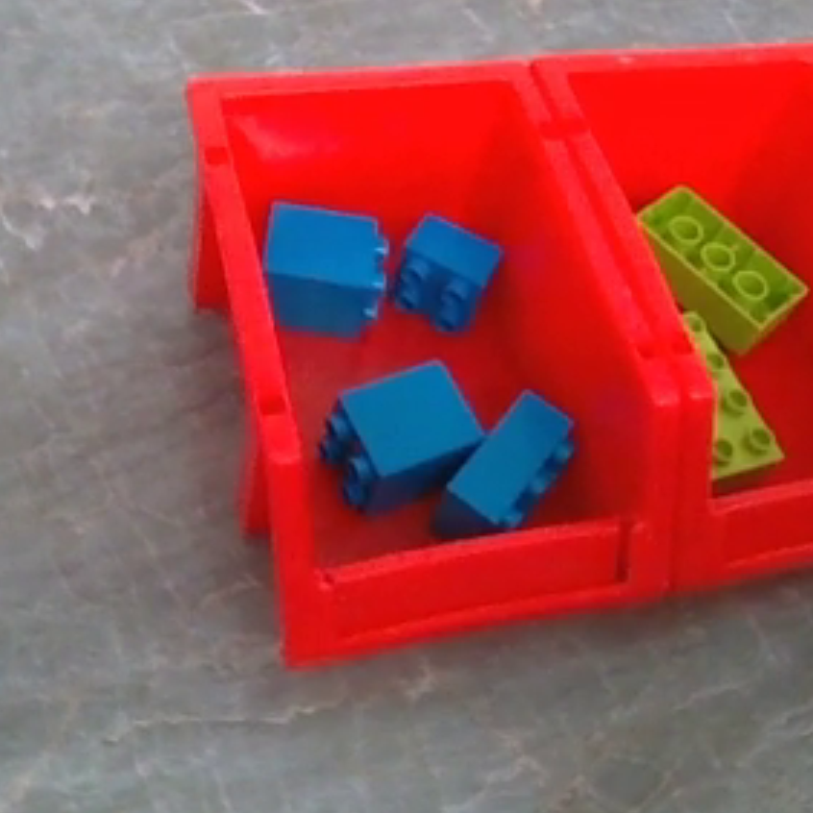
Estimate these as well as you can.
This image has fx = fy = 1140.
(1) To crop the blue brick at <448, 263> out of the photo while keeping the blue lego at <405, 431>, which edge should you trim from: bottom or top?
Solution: top
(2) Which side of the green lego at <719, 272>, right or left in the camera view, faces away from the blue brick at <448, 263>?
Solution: right
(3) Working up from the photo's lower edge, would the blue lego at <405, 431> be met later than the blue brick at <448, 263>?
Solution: no
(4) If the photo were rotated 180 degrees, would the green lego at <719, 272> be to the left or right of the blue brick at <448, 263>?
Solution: left
